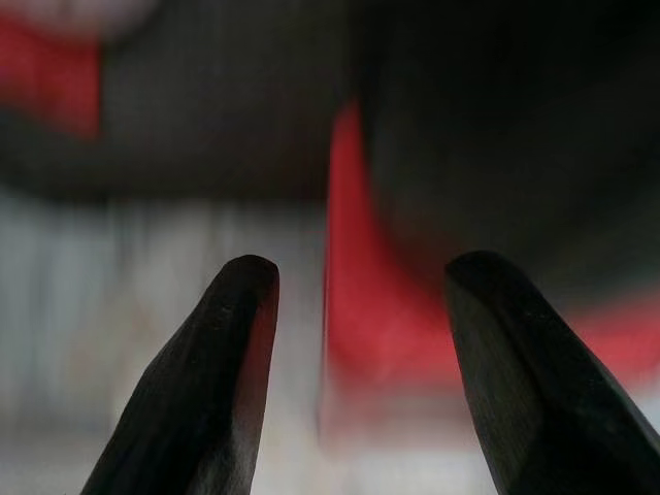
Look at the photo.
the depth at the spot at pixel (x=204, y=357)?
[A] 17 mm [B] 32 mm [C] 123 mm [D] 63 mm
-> [D] 63 mm
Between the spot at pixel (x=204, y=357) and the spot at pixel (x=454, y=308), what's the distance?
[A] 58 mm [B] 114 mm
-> [A] 58 mm
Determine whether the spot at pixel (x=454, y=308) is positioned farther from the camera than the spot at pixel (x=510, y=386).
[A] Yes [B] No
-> [A] Yes
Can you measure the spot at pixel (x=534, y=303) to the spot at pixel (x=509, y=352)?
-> 11 mm
